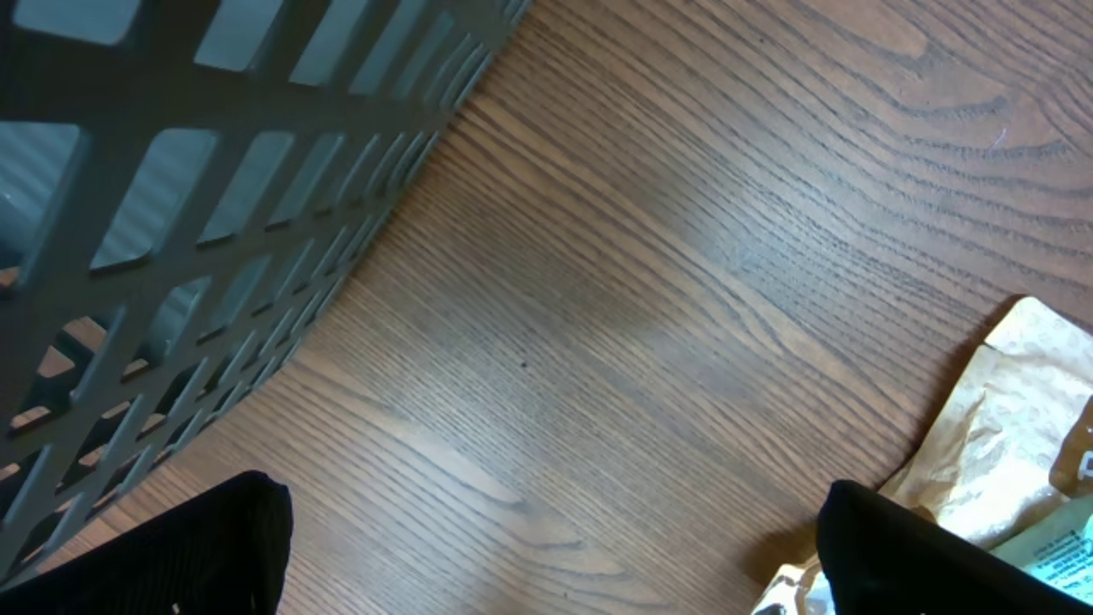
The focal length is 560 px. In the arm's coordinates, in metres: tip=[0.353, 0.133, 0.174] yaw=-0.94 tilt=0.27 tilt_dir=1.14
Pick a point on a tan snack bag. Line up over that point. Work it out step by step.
Tan snack bag: at (1008, 446)
Spot straight below the gripper: (597, 296)
Error right in the image: about 0.178 m
Error up in the image: about -0.053 m
Image right, in the arm's axes = (cos(yaw), sin(yaw)) = (cos(-0.94), sin(-0.94)) = (0.590, -0.808)
Image up, in the arm's axes = (-sin(yaw), cos(yaw)) = (0.808, 0.590)
Move = error right * image right + error up * image up = 0.178 * (0.590, -0.808) + (-0.053) * (0.808, 0.590) = (0.062, -0.175) m
New position = tip + move = (0.353, 0.133) + (0.062, -0.175) = (0.415, -0.042) m
Distance to move = sqrt(0.062^2 + (-0.175)^2) = 0.186 m
Lined up before the move (within 0.02 m)? 0.186 >= 0.02, so no
